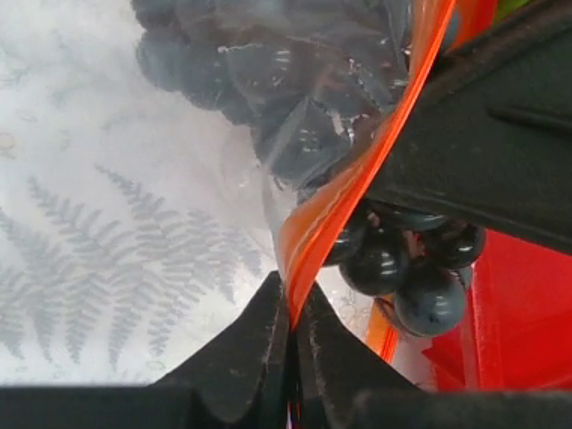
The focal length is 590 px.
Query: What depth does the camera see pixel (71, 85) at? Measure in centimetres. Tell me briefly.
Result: Pixel (71, 85) has a depth from the camera of 26.4 cm.
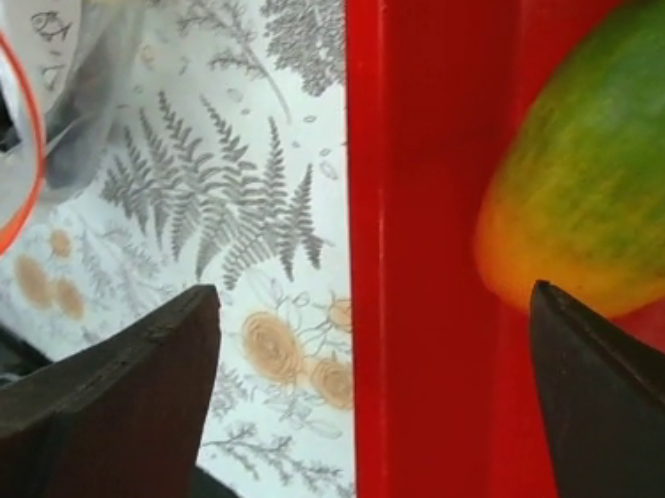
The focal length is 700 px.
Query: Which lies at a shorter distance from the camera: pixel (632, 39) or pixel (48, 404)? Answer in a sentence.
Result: From the camera's viewpoint, the closer of pixel (632, 39) and pixel (48, 404) is pixel (48, 404).
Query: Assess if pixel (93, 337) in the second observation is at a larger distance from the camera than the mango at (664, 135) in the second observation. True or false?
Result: true
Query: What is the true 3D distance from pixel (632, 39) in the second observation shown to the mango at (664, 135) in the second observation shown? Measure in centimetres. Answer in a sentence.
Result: Taking depth into account, pixel (632, 39) in the second observation shown and the mango at (664, 135) in the second observation shown are 2.5 cm apart.
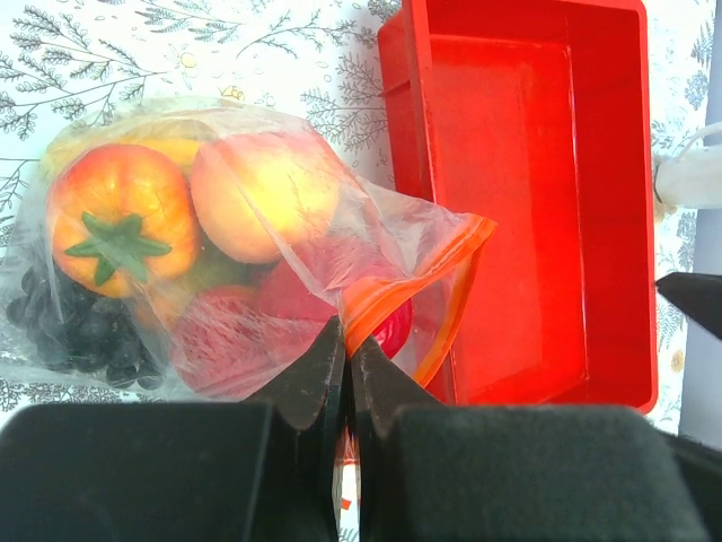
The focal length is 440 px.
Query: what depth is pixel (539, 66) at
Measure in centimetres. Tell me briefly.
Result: From the lens, pixel (539, 66) is about 47.3 cm away.
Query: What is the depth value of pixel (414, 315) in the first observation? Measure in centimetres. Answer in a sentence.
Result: The range from the camera to pixel (414, 315) in the first observation is 14.8 cm.
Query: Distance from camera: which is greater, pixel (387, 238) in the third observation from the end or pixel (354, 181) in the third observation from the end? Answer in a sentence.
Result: When pixel (387, 238) in the third observation from the end and pixel (354, 181) in the third observation from the end are compared by camera distance, the farther is pixel (387, 238) in the third observation from the end.
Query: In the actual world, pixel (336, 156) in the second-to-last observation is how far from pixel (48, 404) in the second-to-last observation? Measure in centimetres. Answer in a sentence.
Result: Going straight from pixel (336, 156) in the second-to-last observation to pixel (48, 404) in the second-to-last observation covers 22.0 cm.
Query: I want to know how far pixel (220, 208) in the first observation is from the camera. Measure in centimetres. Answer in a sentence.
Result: In camera coordinates, pixel (220, 208) in the first observation has a depth of 29.4 cm.
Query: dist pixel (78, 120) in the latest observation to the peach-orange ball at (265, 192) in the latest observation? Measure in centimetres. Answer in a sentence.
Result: Pixel (78, 120) in the latest observation and the peach-orange ball at (265, 192) in the latest observation sit about 16.2 cm from each other.
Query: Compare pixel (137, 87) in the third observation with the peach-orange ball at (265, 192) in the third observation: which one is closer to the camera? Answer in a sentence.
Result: Between pixel (137, 87) in the third observation and the peach-orange ball at (265, 192) in the third observation, the one more in the foreground is the peach-orange ball at (265, 192) in the third observation.
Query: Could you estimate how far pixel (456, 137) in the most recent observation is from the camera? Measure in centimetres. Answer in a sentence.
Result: Pixel (456, 137) in the most recent observation appears at a camera distance of 42.7 cm.
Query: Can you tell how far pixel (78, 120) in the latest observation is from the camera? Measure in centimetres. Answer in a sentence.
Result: Pixel (78, 120) in the latest observation is at a depth of 28.5 cm.
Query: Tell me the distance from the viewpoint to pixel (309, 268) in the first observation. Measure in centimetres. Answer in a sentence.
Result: Along the camera's viewing axis, pixel (309, 268) in the first observation is 12.1 cm out.
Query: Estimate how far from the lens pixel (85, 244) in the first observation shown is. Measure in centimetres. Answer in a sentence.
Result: The camera sees pixel (85, 244) in the first observation shown at a depth of 27.9 cm.
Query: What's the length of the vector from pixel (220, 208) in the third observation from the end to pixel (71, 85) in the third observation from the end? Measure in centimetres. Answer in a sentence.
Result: Going straight from pixel (220, 208) in the third observation from the end to pixel (71, 85) in the third observation from the end covers 8.9 cm.
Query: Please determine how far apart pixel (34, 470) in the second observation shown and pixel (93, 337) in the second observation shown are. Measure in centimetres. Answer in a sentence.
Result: The 3D distance between pixel (34, 470) in the second observation shown and pixel (93, 337) in the second observation shown comes to 40.8 cm.
